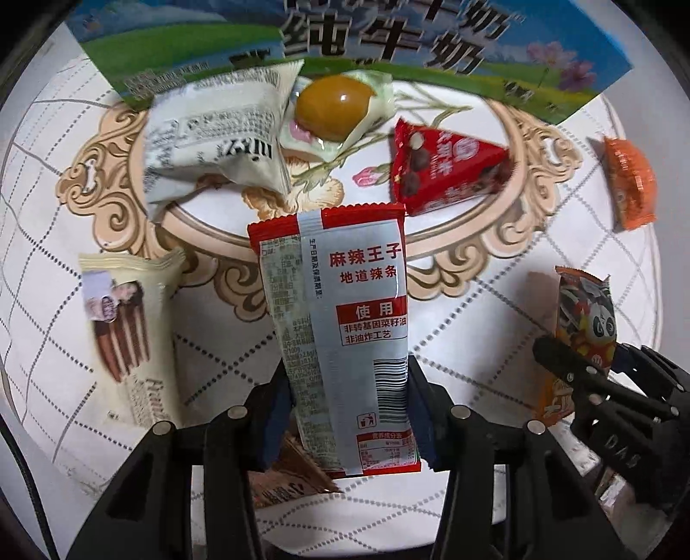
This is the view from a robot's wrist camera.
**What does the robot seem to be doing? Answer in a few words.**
Picking up a snack packet

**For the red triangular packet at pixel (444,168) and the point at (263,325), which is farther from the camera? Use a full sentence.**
Between the red triangular packet at pixel (444,168) and the point at (263,325), the greater distance from the camera belongs to the point at (263,325).

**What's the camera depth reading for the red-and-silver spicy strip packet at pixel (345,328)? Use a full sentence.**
The distance from the camera to the red-and-silver spicy strip packet at pixel (345,328) comes out to 9.1 centimetres.

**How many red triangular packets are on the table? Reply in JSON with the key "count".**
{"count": 1}

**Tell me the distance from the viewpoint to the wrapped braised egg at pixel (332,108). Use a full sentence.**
The distance from the camera to the wrapped braised egg at pixel (332,108) comes out to 11.6 centimetres.

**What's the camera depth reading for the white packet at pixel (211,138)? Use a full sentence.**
The estimated depth of the white packet at pixel (211,138) from the camera is 10.3 centimetres.

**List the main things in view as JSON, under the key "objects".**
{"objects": ["milk carton box", "white packet", "brown egg in clear wrapper", "red triangular packet", "small orange packet", "red and white snack packet", "cream-coloured packet", "brown packet", "packet with a panda picture", "patterned tablecloth", "black robot grippers"]}

